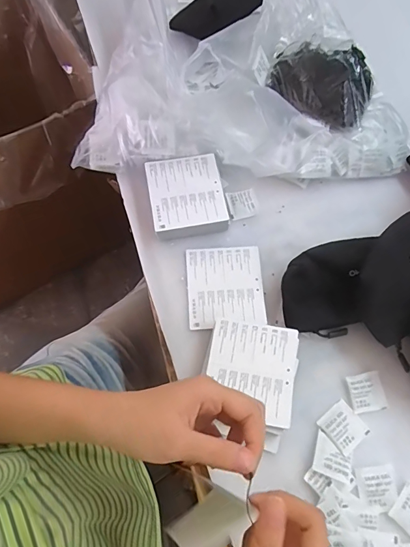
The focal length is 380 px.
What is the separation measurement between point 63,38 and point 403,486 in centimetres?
103.6

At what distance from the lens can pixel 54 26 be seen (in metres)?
0.880

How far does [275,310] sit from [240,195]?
0.161 meters

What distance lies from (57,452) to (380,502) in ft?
1.031

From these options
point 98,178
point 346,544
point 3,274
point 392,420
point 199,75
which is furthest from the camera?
point 3,274

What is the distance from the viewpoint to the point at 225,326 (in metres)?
0.417

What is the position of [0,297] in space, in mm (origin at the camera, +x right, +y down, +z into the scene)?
(-606, 71, 1179)

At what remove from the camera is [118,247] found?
1338 millimetres

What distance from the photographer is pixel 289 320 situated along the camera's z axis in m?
0.424

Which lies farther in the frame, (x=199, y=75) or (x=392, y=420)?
(x=199, y=75)

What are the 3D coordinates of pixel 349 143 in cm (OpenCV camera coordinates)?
(19.3, -17.3, 49.4)

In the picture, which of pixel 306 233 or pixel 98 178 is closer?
pixel 306 233

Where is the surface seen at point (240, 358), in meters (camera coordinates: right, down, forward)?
(0.038, 0.089, 0.403)

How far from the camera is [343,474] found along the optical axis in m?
0.377

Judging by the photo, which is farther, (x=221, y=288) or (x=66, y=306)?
(x=66, y=306)

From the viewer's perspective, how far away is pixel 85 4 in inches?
26.13

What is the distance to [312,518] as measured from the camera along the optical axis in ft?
0.794

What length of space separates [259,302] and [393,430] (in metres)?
0.195

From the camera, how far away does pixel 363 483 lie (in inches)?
14.89

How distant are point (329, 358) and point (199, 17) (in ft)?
1.710

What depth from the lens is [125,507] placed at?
37.9 cm

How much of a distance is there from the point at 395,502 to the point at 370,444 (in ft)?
0.176

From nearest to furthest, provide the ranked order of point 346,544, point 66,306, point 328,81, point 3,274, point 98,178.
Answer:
1. point 346,544
2. point 328,81
3. point 98,178
4. point 3,274
5. point 66,306
